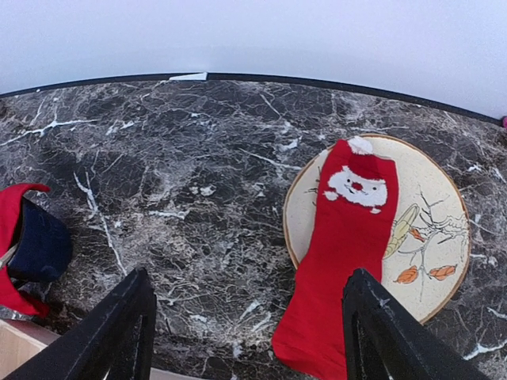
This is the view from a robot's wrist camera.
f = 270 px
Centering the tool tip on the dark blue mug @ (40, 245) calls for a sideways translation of 208 mm to the left.
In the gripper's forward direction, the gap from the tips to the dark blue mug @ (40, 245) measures 93 mm.
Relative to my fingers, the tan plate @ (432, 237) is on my right.
